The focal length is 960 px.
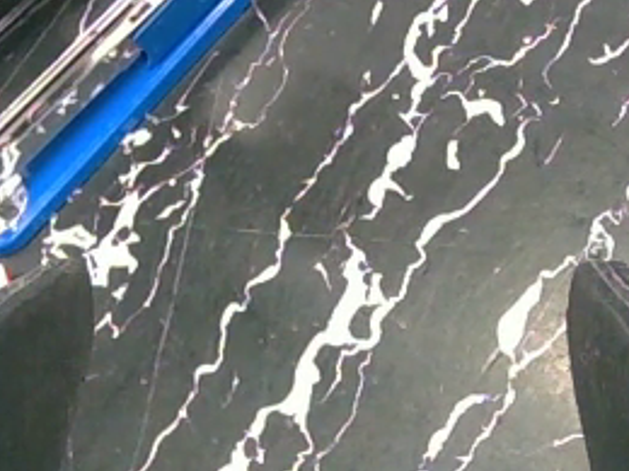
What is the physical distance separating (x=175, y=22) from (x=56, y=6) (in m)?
0.079

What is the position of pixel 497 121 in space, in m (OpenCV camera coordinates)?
(0.066, -0.041, 0.339)

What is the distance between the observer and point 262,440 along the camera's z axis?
1.111 feet

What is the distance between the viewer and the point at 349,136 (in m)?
0.358

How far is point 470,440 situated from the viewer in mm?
314

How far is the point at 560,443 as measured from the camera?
0.997ft

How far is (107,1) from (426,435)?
9.15 inches

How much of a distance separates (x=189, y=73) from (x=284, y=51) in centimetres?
4.1

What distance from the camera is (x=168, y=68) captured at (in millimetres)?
384

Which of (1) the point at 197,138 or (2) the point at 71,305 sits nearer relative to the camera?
(2) the point at 71,305

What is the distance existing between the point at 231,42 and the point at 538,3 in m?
0.125

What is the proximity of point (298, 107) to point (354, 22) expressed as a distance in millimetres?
40

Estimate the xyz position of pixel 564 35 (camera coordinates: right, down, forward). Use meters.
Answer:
(0.092, -0.073, 0.339)

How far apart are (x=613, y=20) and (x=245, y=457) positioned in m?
0.203

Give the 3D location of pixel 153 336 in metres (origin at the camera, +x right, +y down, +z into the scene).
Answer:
(-0.059, 0.037, 0.364)

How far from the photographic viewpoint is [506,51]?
0.345 m

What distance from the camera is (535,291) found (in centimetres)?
31.9

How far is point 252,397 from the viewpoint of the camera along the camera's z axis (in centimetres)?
34.4

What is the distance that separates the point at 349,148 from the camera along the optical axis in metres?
0.357
